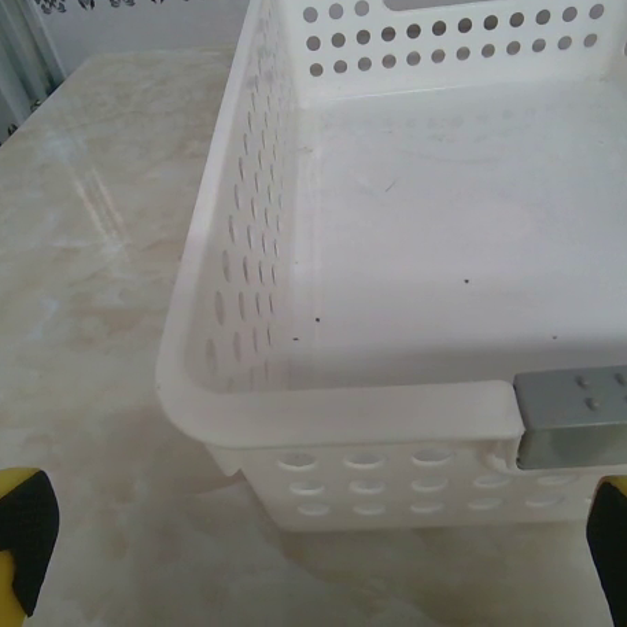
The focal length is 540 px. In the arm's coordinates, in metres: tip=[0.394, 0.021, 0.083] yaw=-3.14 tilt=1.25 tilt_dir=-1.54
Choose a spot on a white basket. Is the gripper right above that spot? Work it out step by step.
White basket: at (539, 202)
Spot straight below the gripper: (341, 619)
Error right in the image: about 0.095 m
Error up in the image: about 0.167 m
Image right, in the arm's axes = (cos(yaw), sin(yaw)) = (cos(-3.14), sin(-3.14)) = (-1.000, -0.002)
Image up, in the arm's axes = (-sin(yaw), cos(yaw)) = (0.002, -1.000)
Move = error right * image right + error up * image up = 0.095 * (-1.000, -0.002) + 0.167 * (0.002, -1.000) = (-0.095, -0.167) m
Target = tip + move = (0.394, 0.021) + (-0.095, -0.167) = (0.299, -0.146) m
Length of the move = sqrt((-0.095)^2 + (-0.167)^2) = 0.192 m
Lined up (within 0.02 m)? 0.192 >= 0.02, so no
